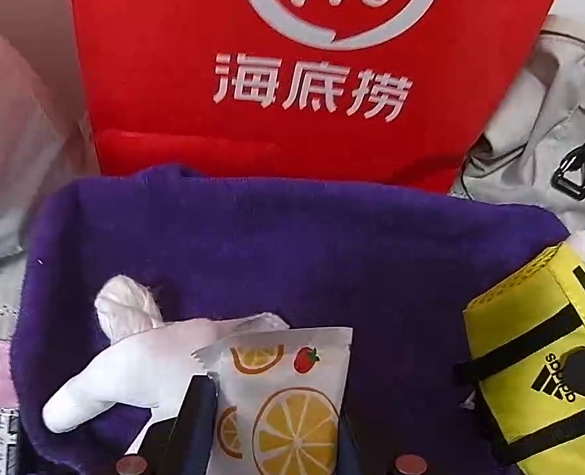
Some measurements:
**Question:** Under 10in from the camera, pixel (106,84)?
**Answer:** Yes.

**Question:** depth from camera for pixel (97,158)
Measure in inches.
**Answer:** 8.4in.

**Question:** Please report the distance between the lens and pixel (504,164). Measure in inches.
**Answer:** 10.9in.

